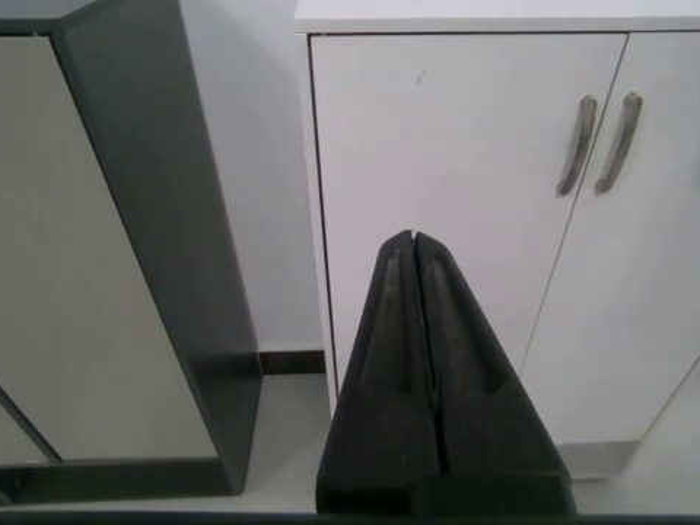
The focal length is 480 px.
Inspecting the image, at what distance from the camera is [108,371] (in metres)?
0.62

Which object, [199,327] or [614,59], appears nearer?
[614,59]

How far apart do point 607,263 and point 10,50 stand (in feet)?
1.86

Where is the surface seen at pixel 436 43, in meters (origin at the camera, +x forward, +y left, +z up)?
(0.360, -0.065, 0.163)

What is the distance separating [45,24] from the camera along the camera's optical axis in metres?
0.36

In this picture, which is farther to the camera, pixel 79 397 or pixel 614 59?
pixel 79 397

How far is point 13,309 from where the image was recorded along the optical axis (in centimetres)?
55.1

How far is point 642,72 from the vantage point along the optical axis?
377 millimetres

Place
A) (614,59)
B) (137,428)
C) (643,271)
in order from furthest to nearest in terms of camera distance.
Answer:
(137,428), (643,271), (614,59)

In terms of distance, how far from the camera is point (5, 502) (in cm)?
86.1

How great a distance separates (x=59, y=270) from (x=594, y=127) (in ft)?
1.74

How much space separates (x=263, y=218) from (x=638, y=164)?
560 mm

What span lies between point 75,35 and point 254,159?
365 mm

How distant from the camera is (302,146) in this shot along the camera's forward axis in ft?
2.39

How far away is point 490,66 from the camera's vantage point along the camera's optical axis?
373 millimetres

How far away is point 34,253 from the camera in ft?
1.62

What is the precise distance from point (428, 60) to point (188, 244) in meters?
0.39

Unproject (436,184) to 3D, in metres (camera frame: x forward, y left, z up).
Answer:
(0.440, -0.079, 0.071)

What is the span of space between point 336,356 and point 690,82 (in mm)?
443

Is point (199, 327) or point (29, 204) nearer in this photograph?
point (29, 204)

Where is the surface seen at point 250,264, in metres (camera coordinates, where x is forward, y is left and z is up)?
(0.883, 0.179, -0.005)

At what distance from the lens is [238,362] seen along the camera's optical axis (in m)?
0.85

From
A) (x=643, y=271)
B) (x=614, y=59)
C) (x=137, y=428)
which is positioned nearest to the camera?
(x=614, y=59)
